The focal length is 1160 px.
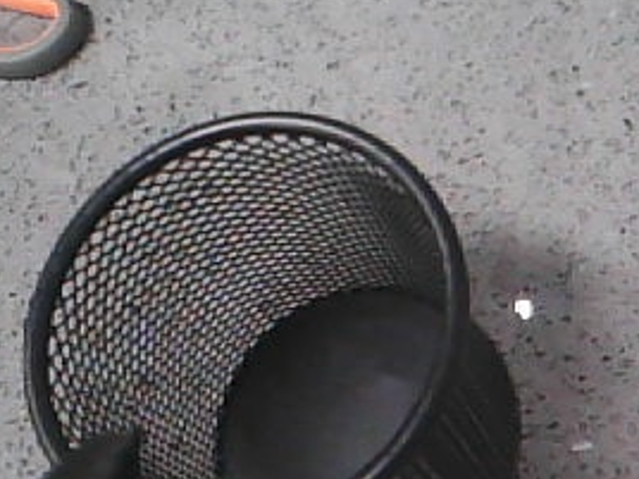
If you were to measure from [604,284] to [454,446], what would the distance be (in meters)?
0.085

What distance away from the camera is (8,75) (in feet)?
1.294

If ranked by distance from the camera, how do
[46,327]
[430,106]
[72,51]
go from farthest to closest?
[72,51], [430,106], [46,327]

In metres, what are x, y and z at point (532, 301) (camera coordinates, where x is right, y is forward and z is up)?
(0.057, 0.311, -0.017)

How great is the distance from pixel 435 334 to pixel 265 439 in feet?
0.170

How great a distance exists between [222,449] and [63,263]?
3.53 inches

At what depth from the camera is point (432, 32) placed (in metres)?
0.356

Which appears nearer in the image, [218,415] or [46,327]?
[46,327]

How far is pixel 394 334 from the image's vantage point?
30.9cm

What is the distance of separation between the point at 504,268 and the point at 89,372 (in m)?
0.119

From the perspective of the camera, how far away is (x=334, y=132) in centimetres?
23.8

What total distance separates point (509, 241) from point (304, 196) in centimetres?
7.7

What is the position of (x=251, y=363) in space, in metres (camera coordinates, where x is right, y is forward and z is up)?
(-0.018, 0.320, -0.033)

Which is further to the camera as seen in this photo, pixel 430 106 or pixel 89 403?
pixel 430 106

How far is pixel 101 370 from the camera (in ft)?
0.850

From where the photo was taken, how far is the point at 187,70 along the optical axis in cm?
37.7

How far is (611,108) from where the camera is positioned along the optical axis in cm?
32.8

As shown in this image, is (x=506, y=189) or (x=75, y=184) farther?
(x=75, y=184)

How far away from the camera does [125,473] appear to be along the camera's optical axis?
10.7 cm

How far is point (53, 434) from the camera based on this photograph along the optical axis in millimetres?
231

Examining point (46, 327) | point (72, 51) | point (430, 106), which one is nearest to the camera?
point (46, 327)

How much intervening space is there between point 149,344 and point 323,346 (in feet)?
0.180

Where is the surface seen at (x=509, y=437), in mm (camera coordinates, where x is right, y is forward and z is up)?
(46, 285, -49)
